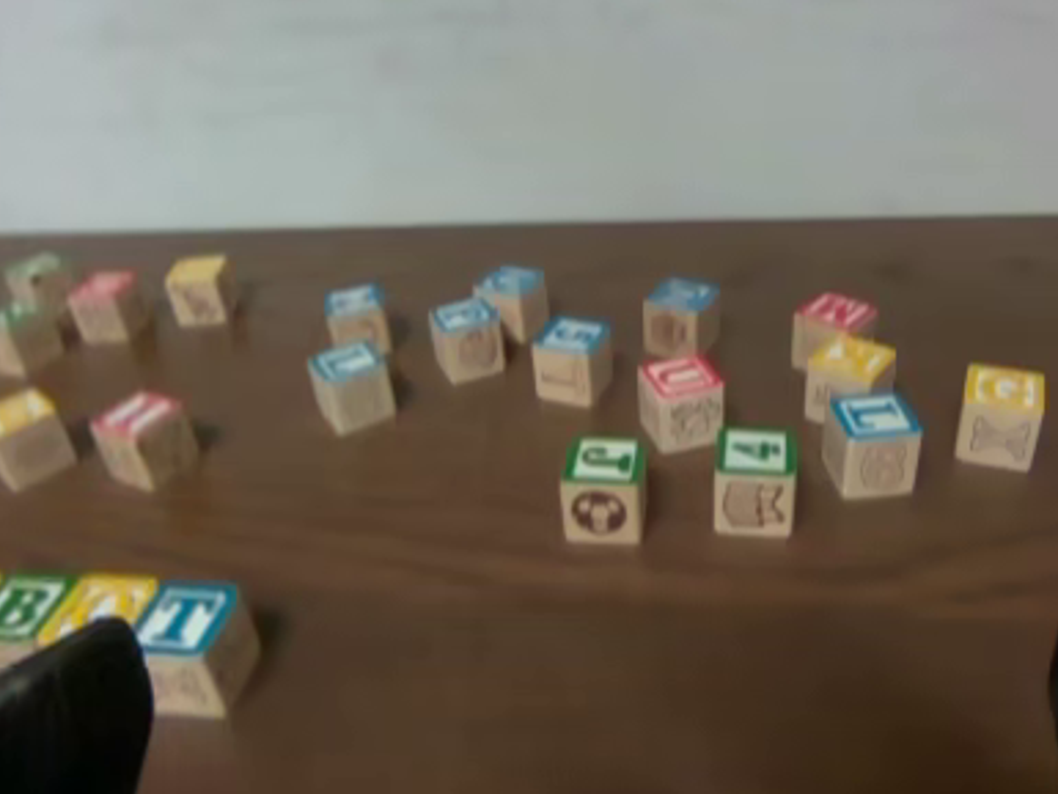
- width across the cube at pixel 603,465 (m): 0.03
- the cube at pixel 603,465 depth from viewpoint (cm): 34
